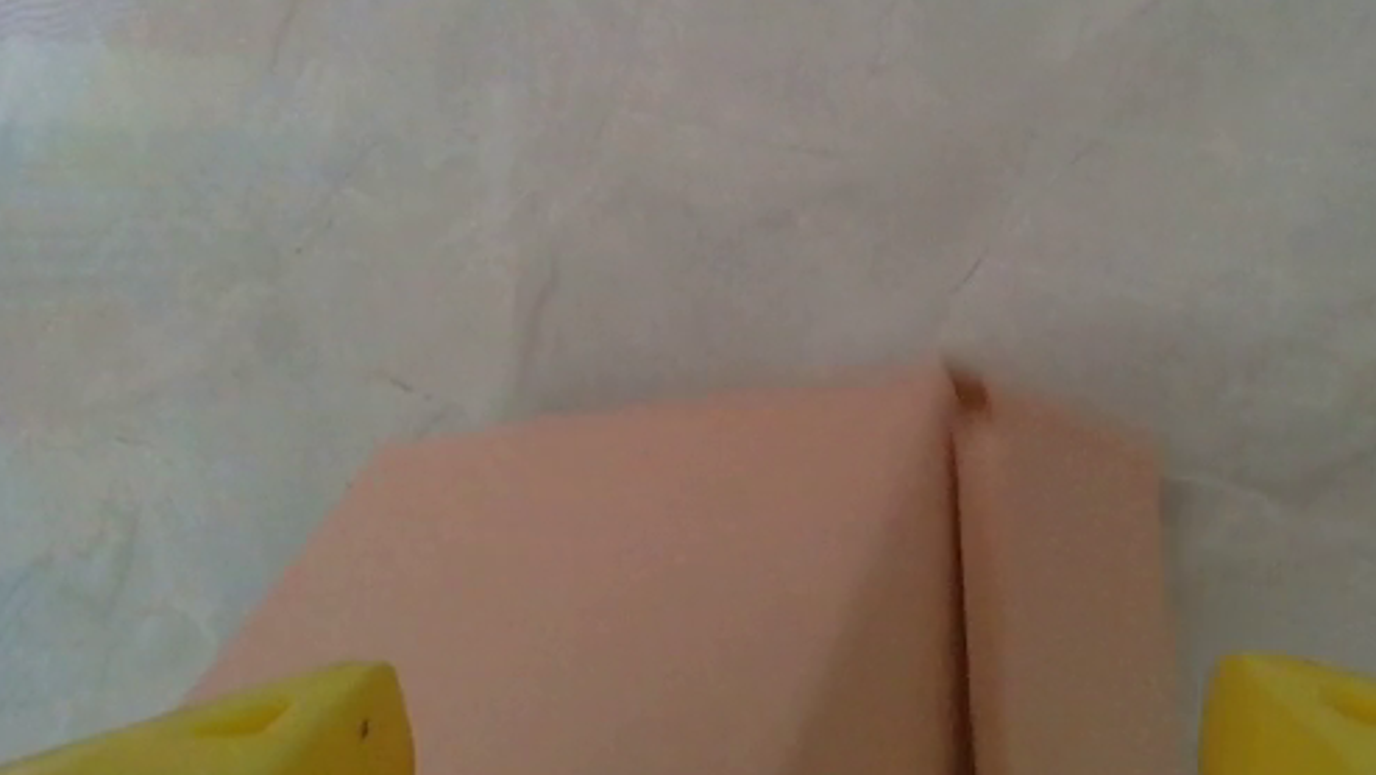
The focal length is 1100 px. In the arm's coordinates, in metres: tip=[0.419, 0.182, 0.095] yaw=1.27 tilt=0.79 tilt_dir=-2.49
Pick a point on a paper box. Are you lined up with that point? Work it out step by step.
Paper box: pixel (942, 676)
Spot straight below the gripper: (1043, 590)
Offset right in the image ≈ -0.007 m
Offset up in the image ≈ -0.010 m
Image right, in the arm's axes = (cos(yaw), sin(yaw)) = (cos(1.27), sin(1.27)) = (0.296, 0.955)
Image up, in the arm's axes = (-sin(yaw), cos(yaw)) = (-0.955, 0.296)
Move = offset right × image right + offset up × image up = -0.007 × (0.296, 0.955) + (-0.010) × (-0.955, 0.296) = (0.007, -0.010) m
New position = tip + move = (0.419, 0.182) + (0.007, -0.010) = (0.426, 0.172) m
Distance to move = √(0.007² + (-0.010)²) = 0.012 m
Lined up (within 0.02 m)? 0.012 < 0.02, so yes
